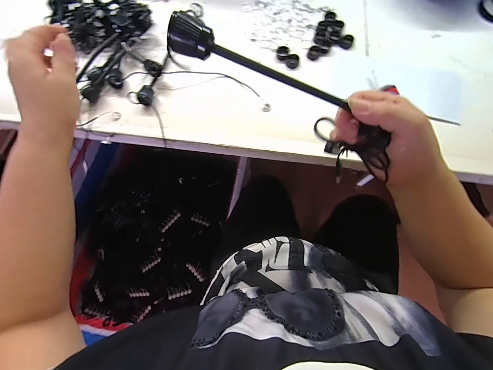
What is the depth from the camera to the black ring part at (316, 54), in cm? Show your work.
Edge pixels: (308, 58), (328, 48)
True size across the line of sight ≈ 4.8 cm
Size in pixels = √((328 - 308)² + (58 - 48)²) = 22 px
Focal length ≈ 210 px
Depth = focal length × true size / size in pixels = 210 × 4.8 / 22 = 45.8 cm
